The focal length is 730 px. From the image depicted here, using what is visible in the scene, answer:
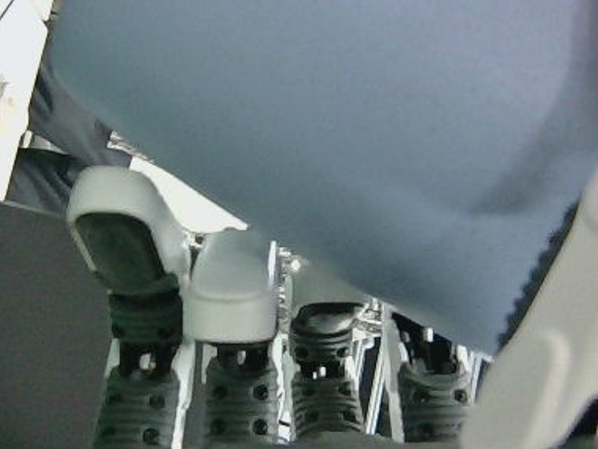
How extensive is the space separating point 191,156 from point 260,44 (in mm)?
22

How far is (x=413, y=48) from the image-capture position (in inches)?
3.88

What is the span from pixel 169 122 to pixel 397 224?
38 millimetres

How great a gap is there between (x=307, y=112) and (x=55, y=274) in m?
0.483

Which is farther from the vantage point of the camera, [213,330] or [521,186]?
[213,330]

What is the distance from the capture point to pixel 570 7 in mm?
102

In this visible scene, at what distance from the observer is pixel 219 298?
153 mm

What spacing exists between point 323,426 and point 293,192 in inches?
3.79

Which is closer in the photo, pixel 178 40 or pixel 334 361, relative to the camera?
pixel 178 40

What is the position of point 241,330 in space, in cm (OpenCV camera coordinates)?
(-1.3, 2.3, 15.8)

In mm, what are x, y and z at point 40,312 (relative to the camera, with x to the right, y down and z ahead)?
(-198, 67, 546)

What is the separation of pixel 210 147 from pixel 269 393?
83mm

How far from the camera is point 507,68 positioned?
0.099m

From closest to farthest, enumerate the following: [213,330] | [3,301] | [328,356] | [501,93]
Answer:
[501,93], [213,330], [328,356], [3,301]

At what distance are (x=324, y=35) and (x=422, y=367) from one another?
0.089 meters

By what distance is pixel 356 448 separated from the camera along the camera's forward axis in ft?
0.315

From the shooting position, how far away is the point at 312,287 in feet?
0.599

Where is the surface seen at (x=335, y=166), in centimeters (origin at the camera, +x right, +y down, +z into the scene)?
(0.5, -0.8, 10.6)

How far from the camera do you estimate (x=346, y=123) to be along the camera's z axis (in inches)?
4.02

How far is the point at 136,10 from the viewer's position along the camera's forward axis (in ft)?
0.344

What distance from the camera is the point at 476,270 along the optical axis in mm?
108

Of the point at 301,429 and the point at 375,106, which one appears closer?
the point at 375,106

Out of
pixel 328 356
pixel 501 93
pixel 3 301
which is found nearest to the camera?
pixel 501 93
